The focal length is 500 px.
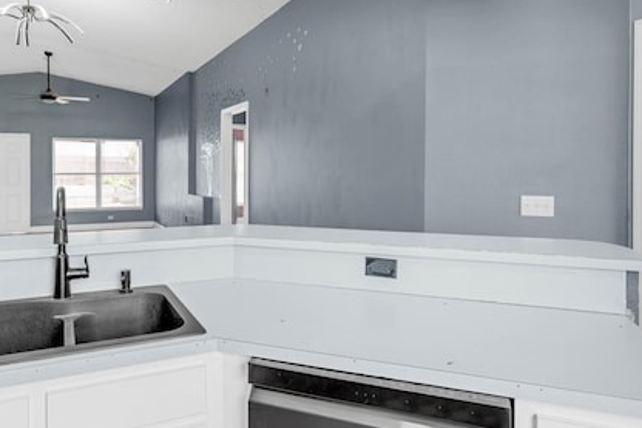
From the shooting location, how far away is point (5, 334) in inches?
60.3

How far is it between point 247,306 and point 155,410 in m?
0.44

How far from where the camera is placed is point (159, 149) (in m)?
10.5

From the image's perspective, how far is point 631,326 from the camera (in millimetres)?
1539

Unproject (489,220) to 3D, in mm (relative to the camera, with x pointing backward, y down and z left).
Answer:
(-2897, 25, -918)

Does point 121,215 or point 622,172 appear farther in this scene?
point 121,215

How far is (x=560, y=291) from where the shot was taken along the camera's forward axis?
1.69 meters

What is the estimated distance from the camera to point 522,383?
1.16 meters

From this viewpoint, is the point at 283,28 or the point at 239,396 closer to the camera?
the point at 239,396

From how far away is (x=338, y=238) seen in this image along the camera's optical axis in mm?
1952

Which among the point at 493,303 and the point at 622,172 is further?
the point at 622,172

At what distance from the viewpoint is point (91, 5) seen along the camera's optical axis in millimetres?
4883

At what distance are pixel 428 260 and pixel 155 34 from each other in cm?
522

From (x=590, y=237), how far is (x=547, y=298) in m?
1.35

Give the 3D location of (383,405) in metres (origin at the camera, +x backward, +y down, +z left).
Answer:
(-1.22, 0.44, -0.14)

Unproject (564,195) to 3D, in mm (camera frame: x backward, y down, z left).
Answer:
(-2810, -108, -1271)

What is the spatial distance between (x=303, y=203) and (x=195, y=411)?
2.88 metres

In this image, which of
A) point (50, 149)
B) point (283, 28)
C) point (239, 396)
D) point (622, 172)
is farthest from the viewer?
point (50, 149)

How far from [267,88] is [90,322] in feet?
11.3

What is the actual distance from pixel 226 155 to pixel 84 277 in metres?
4.78

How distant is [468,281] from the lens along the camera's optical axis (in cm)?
176

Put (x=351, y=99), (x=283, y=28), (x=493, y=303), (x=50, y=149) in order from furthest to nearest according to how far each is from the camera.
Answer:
(x=50, y=149) > (x=283, y=28) > (x=351, y=99) > (x=493, y=303)

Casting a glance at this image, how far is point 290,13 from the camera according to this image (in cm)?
416
